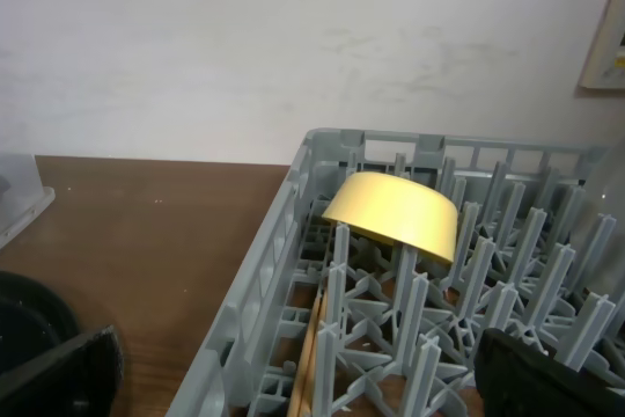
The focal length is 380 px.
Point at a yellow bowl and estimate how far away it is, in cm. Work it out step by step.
Location: (390, 207)
Opposite edges: (338, 193), (455, 230)
Span in the image = √((455 − 338)² + (230 − 193)²) = 123 px
Physical span ≈ 9.8 cm
Distance = focal length × physical span ÷ span in the image = 380 × 9.8 ÷ 123 = 30.3 cm
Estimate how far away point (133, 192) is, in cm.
56.6
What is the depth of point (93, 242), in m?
0.450
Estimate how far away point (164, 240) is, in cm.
45.7
